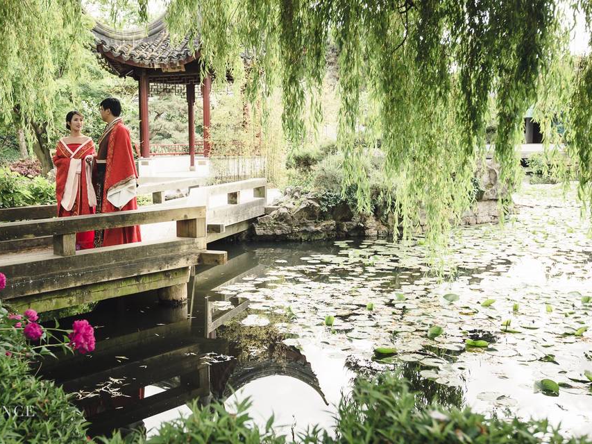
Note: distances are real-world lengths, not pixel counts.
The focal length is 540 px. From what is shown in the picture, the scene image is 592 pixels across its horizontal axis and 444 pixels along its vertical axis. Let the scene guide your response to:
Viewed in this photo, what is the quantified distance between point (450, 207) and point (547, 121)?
979 mm

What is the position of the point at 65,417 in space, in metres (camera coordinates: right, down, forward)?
(-0.82, 0.70, 1.92)

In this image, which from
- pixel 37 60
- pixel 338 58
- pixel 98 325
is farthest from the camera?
pixel 98 325

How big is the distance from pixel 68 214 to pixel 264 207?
4250 mm

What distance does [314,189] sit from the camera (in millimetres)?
8705

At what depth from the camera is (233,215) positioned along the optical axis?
751 centimetres

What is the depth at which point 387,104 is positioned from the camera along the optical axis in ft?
8.46

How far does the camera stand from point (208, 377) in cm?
348

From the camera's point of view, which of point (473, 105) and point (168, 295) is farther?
point (168, 295)

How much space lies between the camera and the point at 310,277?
5829 millimetres

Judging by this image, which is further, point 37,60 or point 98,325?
point 98,325

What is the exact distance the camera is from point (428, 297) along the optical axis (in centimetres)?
486

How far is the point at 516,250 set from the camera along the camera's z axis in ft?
22.6

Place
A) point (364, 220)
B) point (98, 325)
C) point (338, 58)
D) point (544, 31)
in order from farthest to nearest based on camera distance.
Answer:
point (364, 220) > point (98, 325) > point (338, 58) > point (544, 31)

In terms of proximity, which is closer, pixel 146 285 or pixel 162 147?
pixel 146 285

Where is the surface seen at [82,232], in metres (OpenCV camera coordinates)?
(-1.76, 0.09, 4.45)

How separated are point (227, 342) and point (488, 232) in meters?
5.58

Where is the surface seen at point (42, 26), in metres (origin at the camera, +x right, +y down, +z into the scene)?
(-1.68, -1.30, 3.57)

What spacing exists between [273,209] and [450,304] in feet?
14.2

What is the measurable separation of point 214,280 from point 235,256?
1.26 metres

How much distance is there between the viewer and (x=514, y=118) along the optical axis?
2.24 meters

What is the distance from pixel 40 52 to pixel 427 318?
3.41m

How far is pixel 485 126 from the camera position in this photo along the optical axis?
2.44 meters
